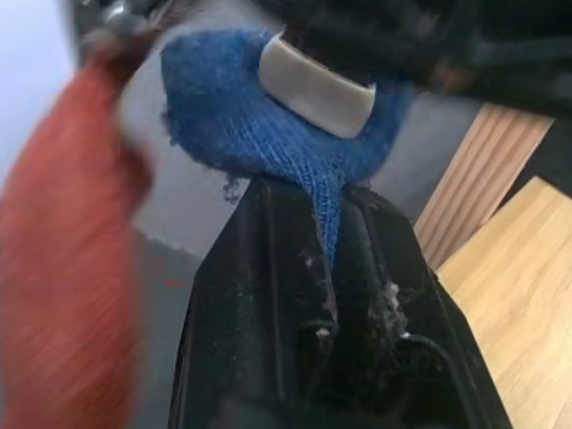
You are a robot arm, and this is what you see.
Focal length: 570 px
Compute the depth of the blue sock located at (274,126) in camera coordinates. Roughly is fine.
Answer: 9 cm
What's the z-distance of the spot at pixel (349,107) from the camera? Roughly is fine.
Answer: 10 cm
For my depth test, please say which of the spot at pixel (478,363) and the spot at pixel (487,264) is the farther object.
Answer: the spot at pixel (487,264)
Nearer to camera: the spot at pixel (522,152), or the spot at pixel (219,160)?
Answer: the spot at pixel (219,160)
